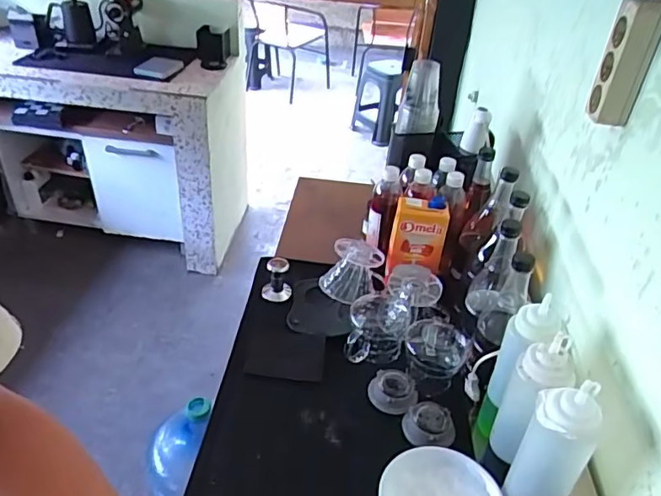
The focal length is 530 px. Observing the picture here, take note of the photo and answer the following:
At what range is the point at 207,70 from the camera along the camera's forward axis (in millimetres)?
2246

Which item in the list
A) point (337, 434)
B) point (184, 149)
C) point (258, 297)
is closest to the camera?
point (337, 434)

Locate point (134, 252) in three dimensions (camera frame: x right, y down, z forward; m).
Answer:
(-0.926, 0.022, 2.520)

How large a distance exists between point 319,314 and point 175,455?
0.552 m

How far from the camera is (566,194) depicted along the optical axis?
928 millimetres

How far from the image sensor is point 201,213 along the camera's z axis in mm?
2291

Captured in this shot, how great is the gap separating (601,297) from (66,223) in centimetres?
250.7

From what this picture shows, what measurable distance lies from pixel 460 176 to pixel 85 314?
1704mm

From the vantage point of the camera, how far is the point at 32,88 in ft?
6.828

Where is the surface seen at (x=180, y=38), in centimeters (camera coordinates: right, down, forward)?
(-66.5, -93.0, 237.0)

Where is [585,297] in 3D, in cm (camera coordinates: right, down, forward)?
(37.5, 7.2, 78.4)

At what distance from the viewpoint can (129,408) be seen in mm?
1830

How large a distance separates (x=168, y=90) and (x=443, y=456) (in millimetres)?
1752

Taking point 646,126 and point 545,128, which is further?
point 545,128

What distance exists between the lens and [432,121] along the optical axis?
1236mm

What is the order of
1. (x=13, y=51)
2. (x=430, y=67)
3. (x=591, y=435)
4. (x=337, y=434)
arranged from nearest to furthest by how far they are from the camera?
(x=591, y=435) < (x=337, y=434) < (x=430, y=67) < (x=13, y=51)

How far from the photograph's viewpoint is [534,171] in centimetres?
108.3

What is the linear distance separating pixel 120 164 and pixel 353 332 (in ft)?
5.829

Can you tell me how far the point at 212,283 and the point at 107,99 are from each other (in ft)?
2.900

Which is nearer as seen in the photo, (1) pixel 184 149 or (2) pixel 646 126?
(2) pixel 646 126

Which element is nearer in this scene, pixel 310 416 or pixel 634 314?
pixel 634 314

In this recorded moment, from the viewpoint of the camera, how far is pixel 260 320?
1010mm

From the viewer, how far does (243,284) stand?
243.4cm
